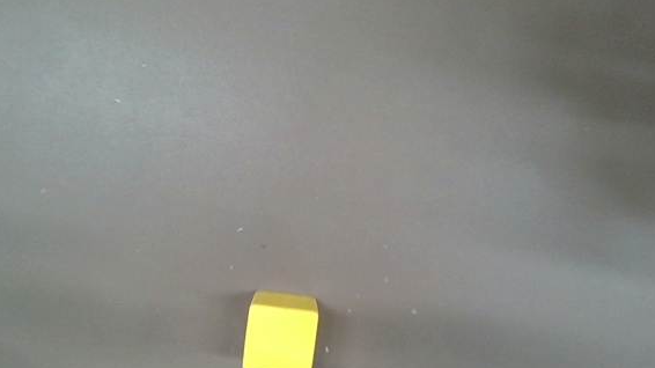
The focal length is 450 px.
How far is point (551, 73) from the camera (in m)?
0.343
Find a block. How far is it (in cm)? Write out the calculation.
Location: (281, 333)
Edges: (246, 330), (316, 338)
Apparent size = √((316 - 246)² + (338 - 330)²) = 70 px
True size ≈ 5.0 cm
Depth = focal length × true size / apparent size = 450 × 5.0 / 70 = 32.1 cm
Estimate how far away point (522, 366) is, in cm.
36.4
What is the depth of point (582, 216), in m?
0.352
